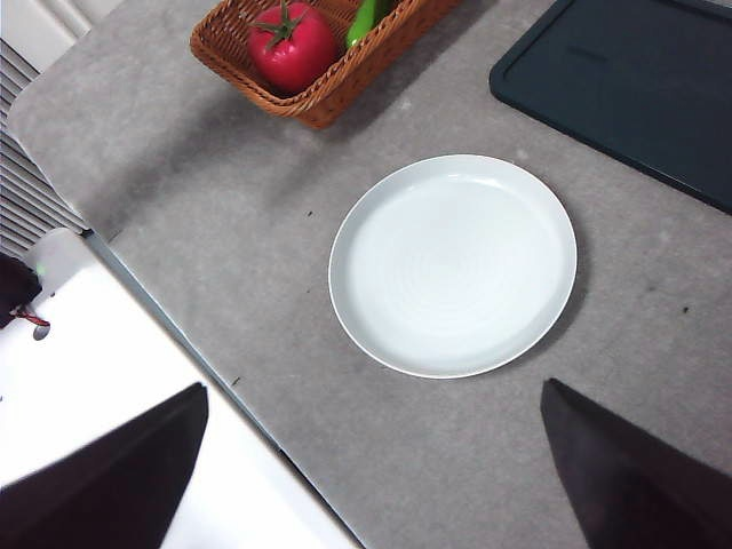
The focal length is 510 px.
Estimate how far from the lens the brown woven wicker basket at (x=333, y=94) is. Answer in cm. ~46.8 centimetres.
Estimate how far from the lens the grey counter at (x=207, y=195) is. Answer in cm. ~51.1 centimetres.
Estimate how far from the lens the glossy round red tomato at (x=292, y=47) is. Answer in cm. ~47.7 centimetres.
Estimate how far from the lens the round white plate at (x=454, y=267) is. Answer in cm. ~39.7 centimetres.
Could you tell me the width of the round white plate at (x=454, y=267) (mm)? ~185 millimetres.
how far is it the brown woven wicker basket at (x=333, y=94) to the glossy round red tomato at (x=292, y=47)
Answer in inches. ~2.4 inches.
